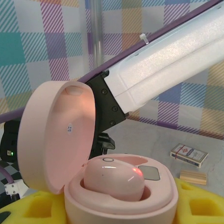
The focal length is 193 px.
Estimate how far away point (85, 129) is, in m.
0.094
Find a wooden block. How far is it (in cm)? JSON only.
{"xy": [193, 177], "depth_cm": 45.7}
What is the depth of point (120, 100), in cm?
20.8
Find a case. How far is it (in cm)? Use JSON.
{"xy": [128, 208], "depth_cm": 5.0}
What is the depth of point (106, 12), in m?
0.791
